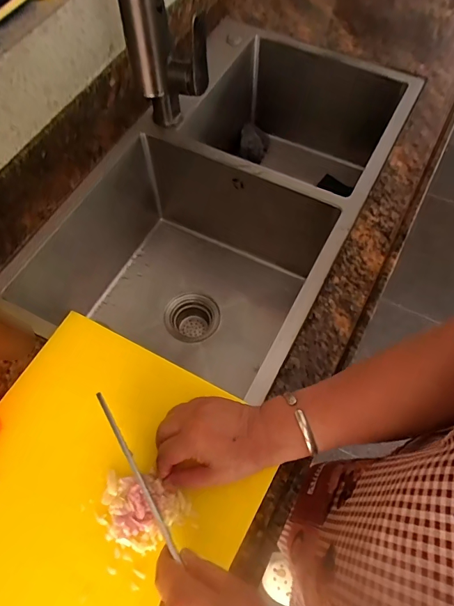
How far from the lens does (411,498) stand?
246mm

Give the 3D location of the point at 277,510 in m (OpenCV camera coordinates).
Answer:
(0.058, 0.240, 0.418)

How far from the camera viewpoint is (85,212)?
78.6 cm

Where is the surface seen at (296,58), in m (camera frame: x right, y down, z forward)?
(0.145, -0.491, 0.883)

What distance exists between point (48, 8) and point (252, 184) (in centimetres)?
36.7

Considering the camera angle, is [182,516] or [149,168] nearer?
[182,516]

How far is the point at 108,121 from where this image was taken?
2.393ft

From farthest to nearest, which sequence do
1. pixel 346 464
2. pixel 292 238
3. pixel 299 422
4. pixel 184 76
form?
pixel 292 238 > pixel 184 76 > pixel 346 464 > pixel 299 422

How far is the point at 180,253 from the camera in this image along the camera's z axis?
34.52 inches

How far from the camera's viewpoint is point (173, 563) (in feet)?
0.948

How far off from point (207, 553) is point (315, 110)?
39.02 inches

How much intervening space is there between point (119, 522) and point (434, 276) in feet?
4.557

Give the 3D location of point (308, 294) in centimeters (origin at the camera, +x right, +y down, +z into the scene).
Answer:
(12.0, -0.8, 57.9)

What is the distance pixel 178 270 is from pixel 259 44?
48.2 centimetres

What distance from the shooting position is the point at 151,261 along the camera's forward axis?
2.829ft

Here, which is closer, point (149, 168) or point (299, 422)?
point (299, 422)

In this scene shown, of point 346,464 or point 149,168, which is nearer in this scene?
point 346,464

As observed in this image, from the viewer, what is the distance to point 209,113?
94.0 cm

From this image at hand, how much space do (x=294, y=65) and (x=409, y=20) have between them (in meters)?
0.252

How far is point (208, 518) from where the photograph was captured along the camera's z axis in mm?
405

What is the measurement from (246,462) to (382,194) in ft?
1.682

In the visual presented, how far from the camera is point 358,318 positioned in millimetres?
551

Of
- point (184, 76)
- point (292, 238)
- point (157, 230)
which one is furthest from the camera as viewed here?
point (157, 230)
